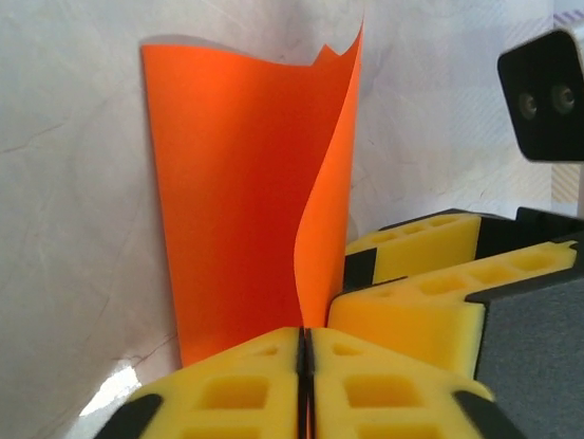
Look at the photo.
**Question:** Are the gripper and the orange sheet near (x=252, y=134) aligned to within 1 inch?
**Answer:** No

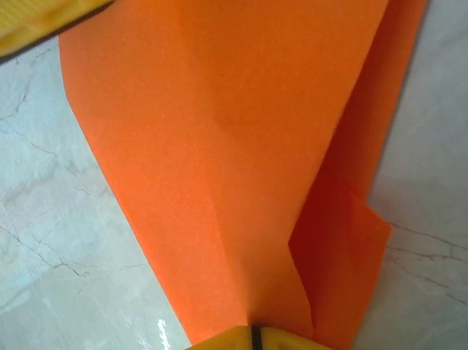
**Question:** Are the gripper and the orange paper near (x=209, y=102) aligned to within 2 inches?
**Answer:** No

